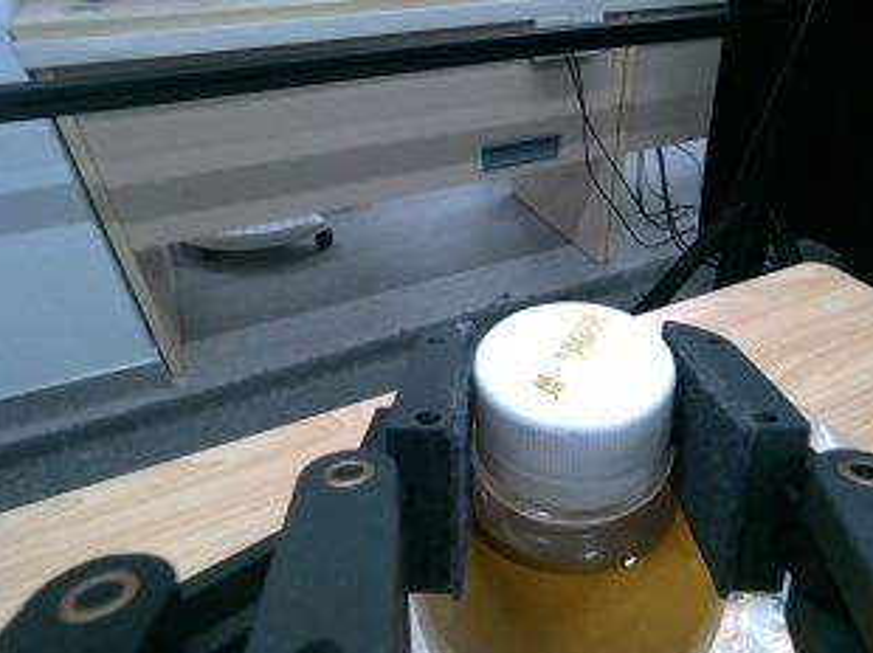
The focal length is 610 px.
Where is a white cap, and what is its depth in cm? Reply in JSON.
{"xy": [573, 358], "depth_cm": 9.0}
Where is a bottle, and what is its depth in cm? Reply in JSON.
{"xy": [589, 592], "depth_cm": 8.4}
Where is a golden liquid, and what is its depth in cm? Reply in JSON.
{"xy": [626, 620], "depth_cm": 8.4}
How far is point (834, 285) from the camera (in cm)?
58.7
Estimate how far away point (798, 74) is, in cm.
125.8
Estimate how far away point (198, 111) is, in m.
1.156
